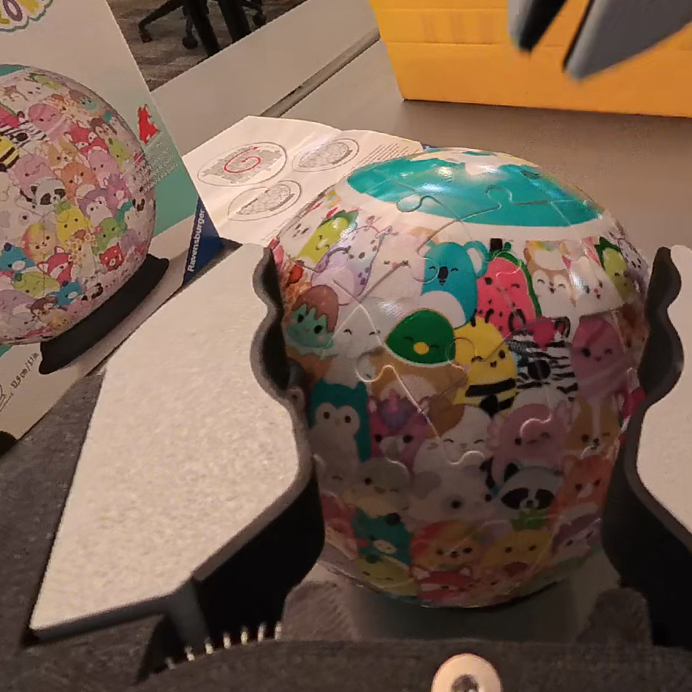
depth of the surface at column 208, row 281:
11.5 cm
measured depth of the paper leaflet at pixel column 289, row 165:
44.0 cm
the surface at column 598, row 116 behind the puzzle ball at pixel column 462, row 378 (depth):
27.9 cm
